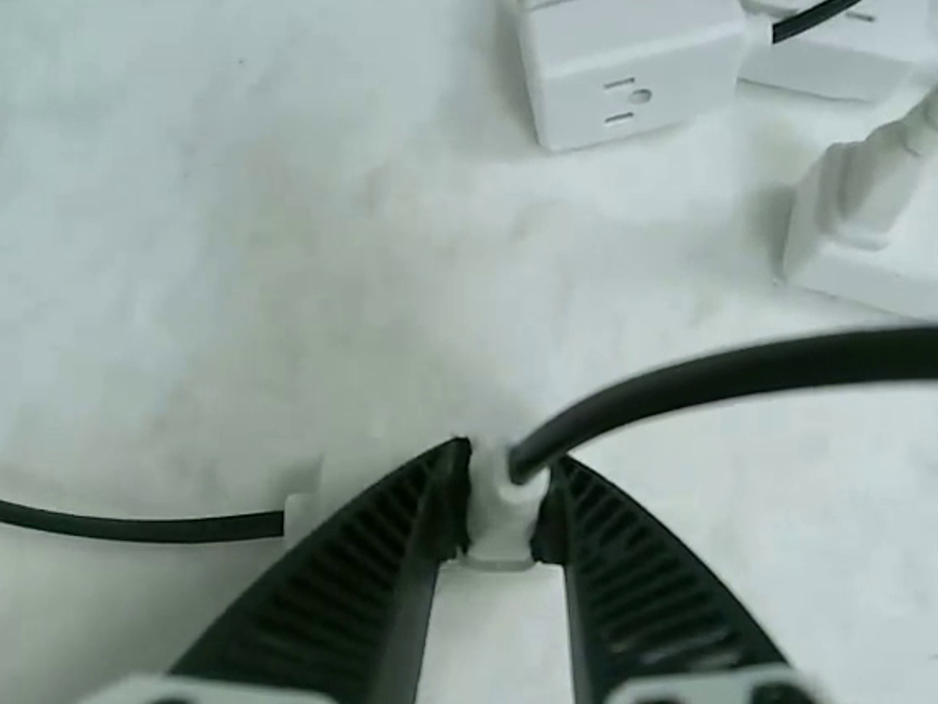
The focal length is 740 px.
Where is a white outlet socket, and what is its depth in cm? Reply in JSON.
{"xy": [630, 58], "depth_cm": 16.2}
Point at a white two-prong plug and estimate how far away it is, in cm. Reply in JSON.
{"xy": [498, 515], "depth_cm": 12.4}
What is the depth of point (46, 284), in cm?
17.4
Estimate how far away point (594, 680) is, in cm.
8.3
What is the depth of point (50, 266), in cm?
17.5
